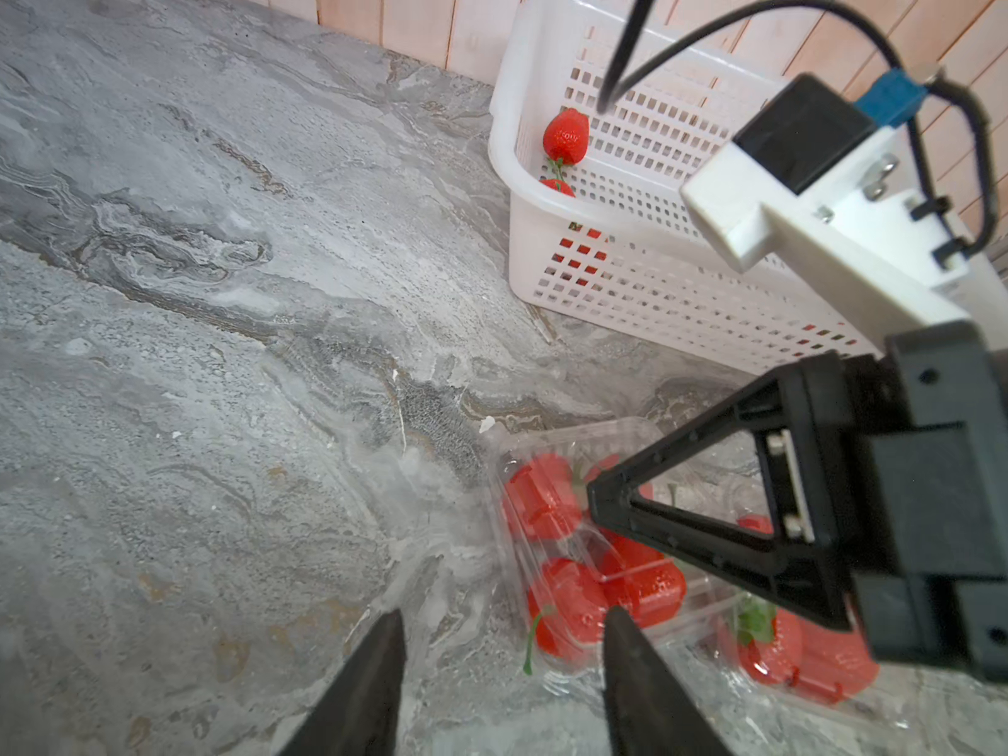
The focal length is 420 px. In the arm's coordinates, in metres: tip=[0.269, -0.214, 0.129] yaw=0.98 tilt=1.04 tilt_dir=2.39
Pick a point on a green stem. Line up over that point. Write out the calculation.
Green stem: pixel (527, 670)
Where the gripper would land: (432, 646)
Error right in the image ~ 0.044 m
Error up in the image ~ -0.009 m
Image right, in the arm's axes = (cos(yaw), sin(yaw)) = (cos(0.98), sin(0.98)) = (0.557, 0.830)
Image up, in the arm's axes = (-sin(yaw), cos(yaw)) = (-0.830, 0.557)
Move = error right * image right + error up * image up = 0.044 * (0.557, 0.830) + (-0.009) * (-0.830, 0.557) = (0.032, 0.032) m
Goal = tip + move = (0.269, -0.214) + (0.032, 0.032) = (0.301, -0.182) m
Distance to move = sqrt(0.032**2 + 0.032**2) = 0.045 m
Lined up before the move (within 0.02 m)? 0.045 >= 0.02, so no
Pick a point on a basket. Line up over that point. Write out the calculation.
Basket: pixel (611, 258)
Where the gripper would land: (432, 646)
Error right in the image ~ 0.076 m
Error up in the image ~ 0.175 m
Image right, in the arm's axes = (cos(yaw), sin(yaw)) = (cos(0.98), sin(0.98)) = (0.557, 0.830)
Image up, in the arm's axes = (-sin(yaw), cos(yaw)) = (-0.830, 0.557)
Move = error right * image right + error up * image up = 0.076 * (0.557, 0.830) + 0.175 * (-0.830, 0.557) = (-0.103, 0.161) m
Goal = tip + move = (0.269, -0.214) + (-0.103, 0.161) = (0.166, -0.053) m
Distance to move = sqrt((-0.103)**2 + 0.161**2) = 0.191 m
Lined up before the move (within 0.02 m)? 0.191 >= 0.02, so no
